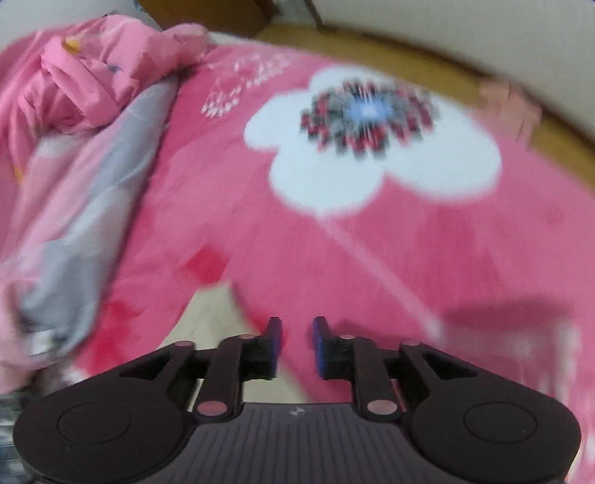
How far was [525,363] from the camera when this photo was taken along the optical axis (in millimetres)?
110

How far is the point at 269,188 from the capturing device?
9.15 inches

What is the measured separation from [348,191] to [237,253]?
0.311ft

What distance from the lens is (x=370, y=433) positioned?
0.160ft

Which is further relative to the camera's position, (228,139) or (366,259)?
(228,139)

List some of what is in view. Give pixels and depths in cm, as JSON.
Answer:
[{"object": "pink bedspread", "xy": [507, 314], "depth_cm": 12.5}]

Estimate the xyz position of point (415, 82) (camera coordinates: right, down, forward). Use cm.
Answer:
(42.9, -58.5, 89.0)

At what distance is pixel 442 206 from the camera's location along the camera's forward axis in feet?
0.55

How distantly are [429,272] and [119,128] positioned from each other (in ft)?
1.50

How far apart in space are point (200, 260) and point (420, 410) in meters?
0.22

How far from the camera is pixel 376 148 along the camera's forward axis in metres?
0.20

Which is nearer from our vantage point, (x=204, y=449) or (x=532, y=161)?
(x=204, y=449)

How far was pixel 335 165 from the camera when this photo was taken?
214mm

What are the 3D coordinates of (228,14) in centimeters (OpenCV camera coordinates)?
(-40.6, -137.4, 133.5)

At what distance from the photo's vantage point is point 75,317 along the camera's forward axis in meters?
0.28

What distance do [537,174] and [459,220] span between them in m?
0.07

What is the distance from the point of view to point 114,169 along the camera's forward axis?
0.34m

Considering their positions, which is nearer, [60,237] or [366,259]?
[366,259]
